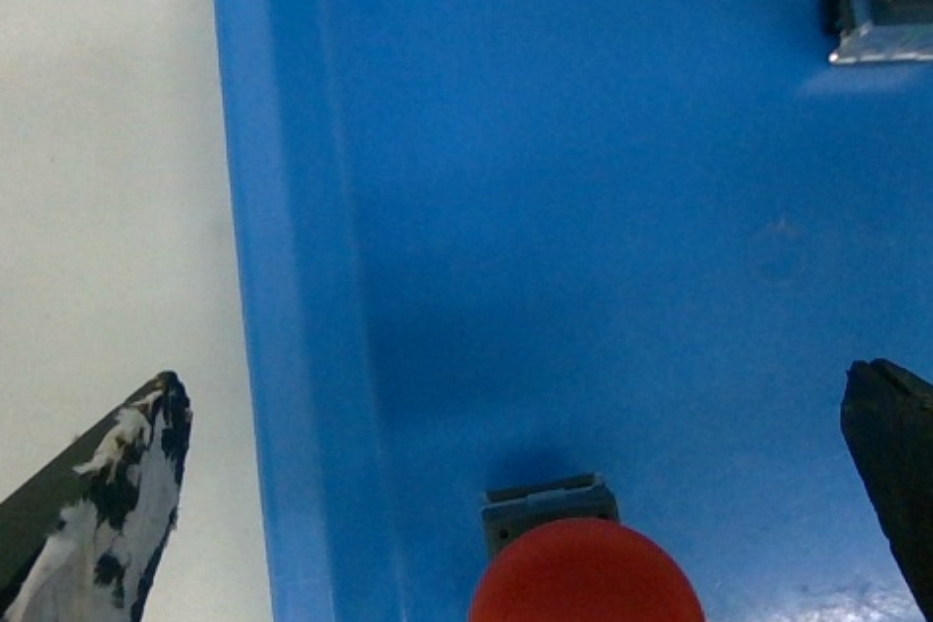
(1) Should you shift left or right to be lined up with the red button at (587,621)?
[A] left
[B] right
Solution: [B] right
